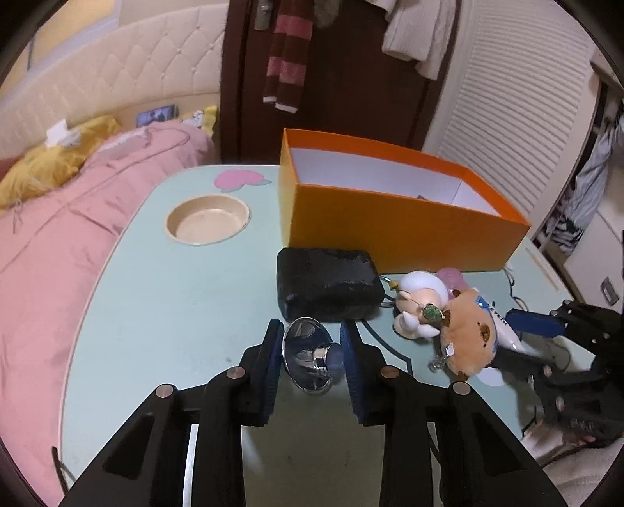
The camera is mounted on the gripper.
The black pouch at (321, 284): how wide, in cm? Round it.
6 cm.
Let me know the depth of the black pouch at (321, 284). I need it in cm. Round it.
12 cm.
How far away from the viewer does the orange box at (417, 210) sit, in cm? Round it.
13 cm.
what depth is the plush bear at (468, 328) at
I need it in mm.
109 mm.
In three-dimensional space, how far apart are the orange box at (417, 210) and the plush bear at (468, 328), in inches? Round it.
3 in.
